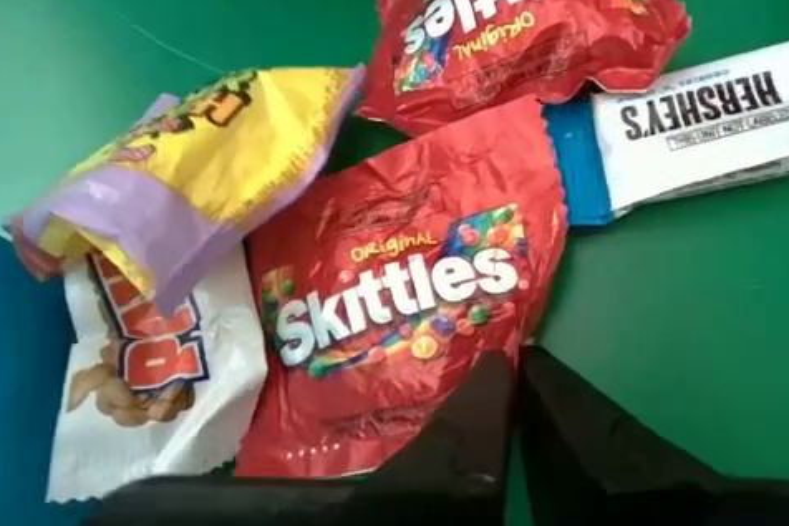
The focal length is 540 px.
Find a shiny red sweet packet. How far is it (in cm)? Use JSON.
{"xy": [483, 43], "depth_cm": 11.7}
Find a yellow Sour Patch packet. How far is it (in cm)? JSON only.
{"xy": [166, 198], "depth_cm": 10.2}
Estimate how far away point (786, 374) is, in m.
0.097
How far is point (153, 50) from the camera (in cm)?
17.6
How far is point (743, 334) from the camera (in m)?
0.101
